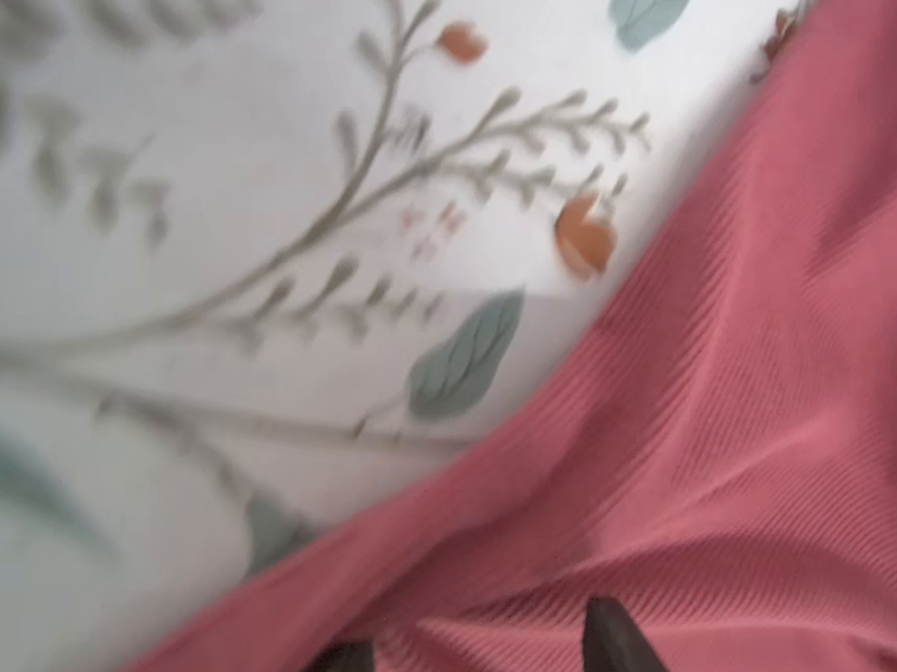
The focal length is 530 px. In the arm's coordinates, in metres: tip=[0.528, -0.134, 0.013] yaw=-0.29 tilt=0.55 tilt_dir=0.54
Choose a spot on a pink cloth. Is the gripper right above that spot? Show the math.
Pink cloth: at (796, 391)
Spot straight below the gripper: (455, 592)
Error right in the picture ≈ 0.094 m
Error up in the picture ≈ 0.031 m
Picture right, in the arm's axes = (cos(yaw), sin(yaw)) = (cos(-0.29), sin(-0.29)) = (0.958, -0.286)
Picture up, in the arm's axes = (-sin(yaw), cos(yaw)) = (0.286, 0.958)
Move = error right × picture right + error up × picture up = 0.094 × (0.958, -0.286) + 0.031 × (0.286, 0.958) = (0.099, 0.003) m
Goal = tip + move = (0.528, -0.134) + (0.099, 0.003) = (0.627, -0.131) m
Distance to move = √(0.099² + 0.003²) = 0.099 m
Lined up (within 0.02 m)? 0.099 ≥ 0.02, so no
